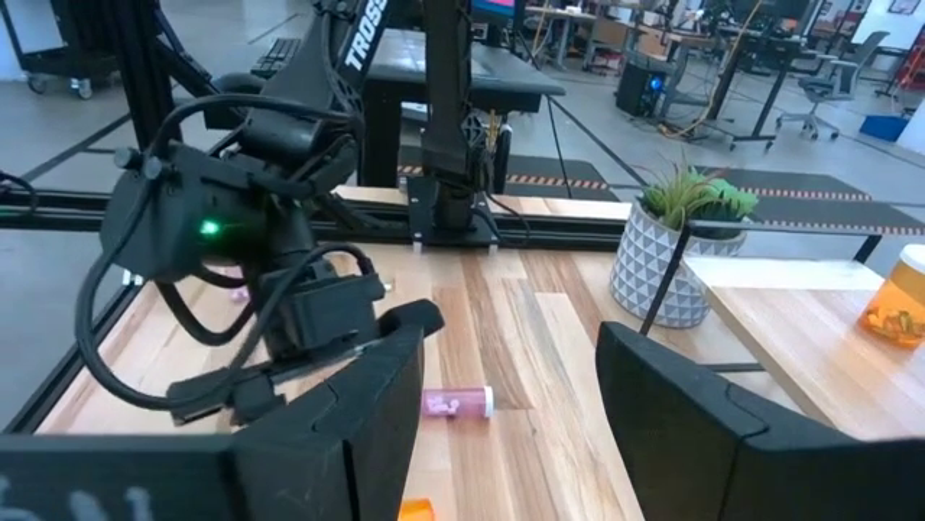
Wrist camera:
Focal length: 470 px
Straight-line distance, gripper fingertips to the pink bottle at <444, 403>? -> Roughly 33.3 cm
How far is the orange medicine bottle at <891, 319> laterally from where the fingertips are? -> Right by 30.2 cm
how much further does the gripper need to advance to be level with the orange medicine bottle at <891, 319> -> Roughly 21.6 cm
